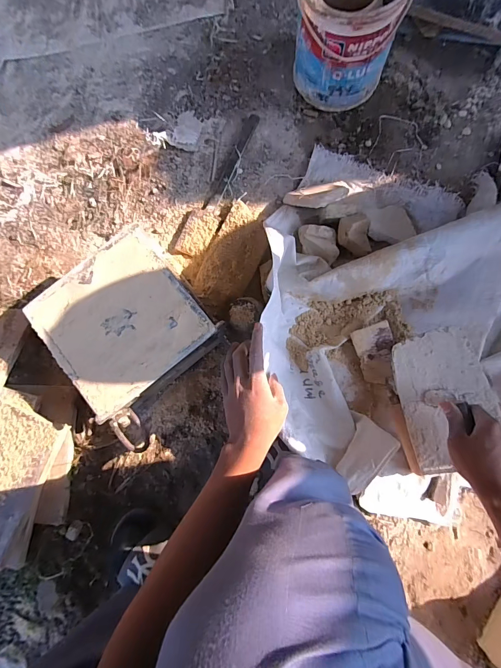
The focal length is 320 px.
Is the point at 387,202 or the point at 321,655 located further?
the point at 387,202

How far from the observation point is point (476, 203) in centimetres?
59.9

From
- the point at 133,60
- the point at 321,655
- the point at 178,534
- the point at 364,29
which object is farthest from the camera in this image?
the point at 133,60

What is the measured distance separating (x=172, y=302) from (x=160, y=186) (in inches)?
12.45

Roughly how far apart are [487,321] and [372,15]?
512 mm

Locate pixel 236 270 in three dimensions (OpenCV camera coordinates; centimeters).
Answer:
(-2.7, -12.1, 61.4)

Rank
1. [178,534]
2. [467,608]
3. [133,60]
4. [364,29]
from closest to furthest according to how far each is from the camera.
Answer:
[178,534]
[364,29]
[467,608]
[133,60]

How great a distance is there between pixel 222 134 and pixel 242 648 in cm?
77.8

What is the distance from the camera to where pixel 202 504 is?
38.5 cm

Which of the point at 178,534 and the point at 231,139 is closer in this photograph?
the point at 178,534

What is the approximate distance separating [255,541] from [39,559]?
60.3 centimetres

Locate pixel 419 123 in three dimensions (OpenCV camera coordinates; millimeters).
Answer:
(345, -431, 657)

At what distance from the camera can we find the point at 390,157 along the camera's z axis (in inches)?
25.43

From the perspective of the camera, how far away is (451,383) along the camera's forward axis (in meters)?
0.539

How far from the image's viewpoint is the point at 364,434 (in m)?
0.519

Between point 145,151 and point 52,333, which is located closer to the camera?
point 52,333

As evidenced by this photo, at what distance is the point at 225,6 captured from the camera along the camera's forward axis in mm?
718

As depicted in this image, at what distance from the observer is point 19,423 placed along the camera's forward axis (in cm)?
56.8

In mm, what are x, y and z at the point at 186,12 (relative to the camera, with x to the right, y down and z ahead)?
(-143, -725, 725)

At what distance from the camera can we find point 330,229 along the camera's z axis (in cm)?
59.8

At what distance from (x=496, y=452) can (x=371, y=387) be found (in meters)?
0.220

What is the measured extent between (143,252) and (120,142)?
13.28 inches

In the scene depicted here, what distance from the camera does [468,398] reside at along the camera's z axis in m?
0.527
